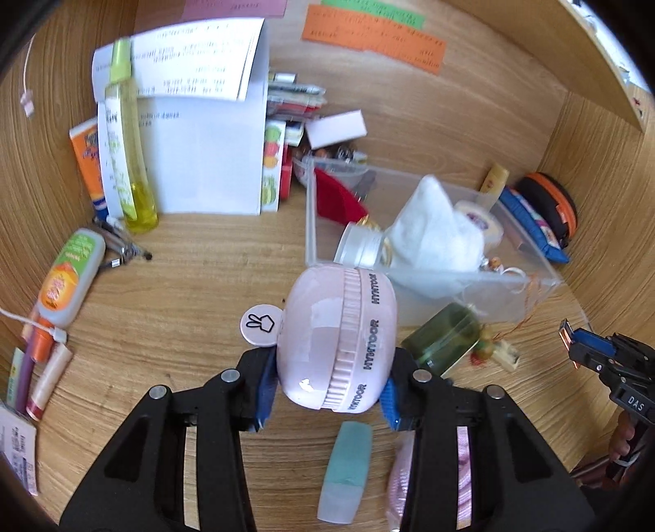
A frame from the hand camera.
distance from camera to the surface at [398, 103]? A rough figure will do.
Around 12 inches.
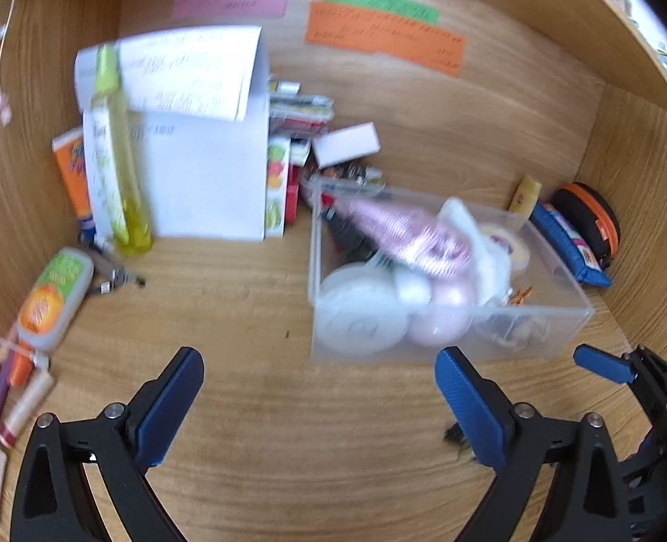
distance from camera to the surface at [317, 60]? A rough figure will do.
Around 11 inches.
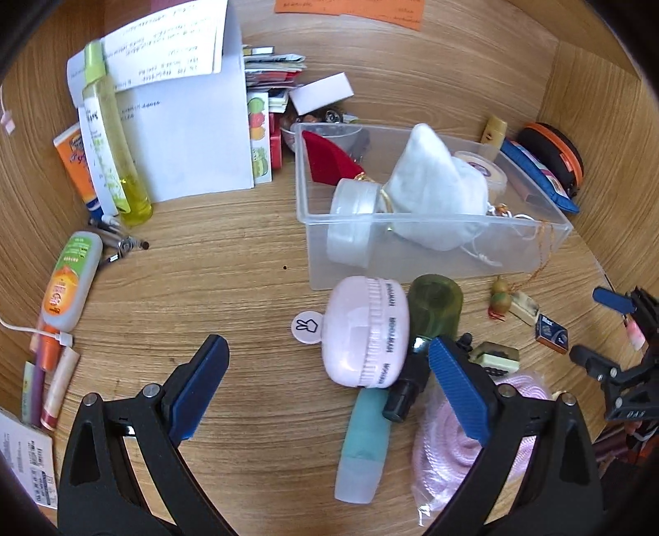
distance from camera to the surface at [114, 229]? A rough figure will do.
Around 8 inches.
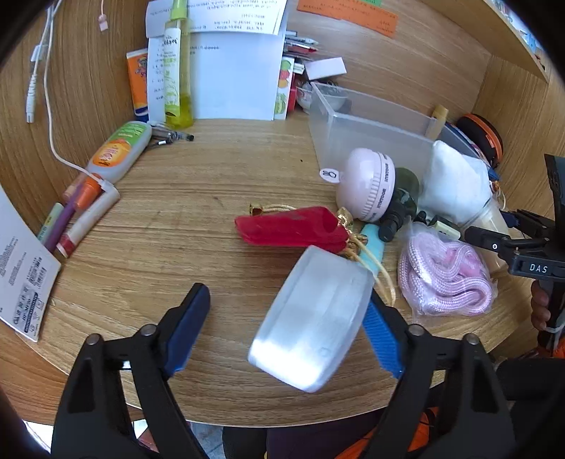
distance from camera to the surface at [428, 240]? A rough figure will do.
Around 6 inches.
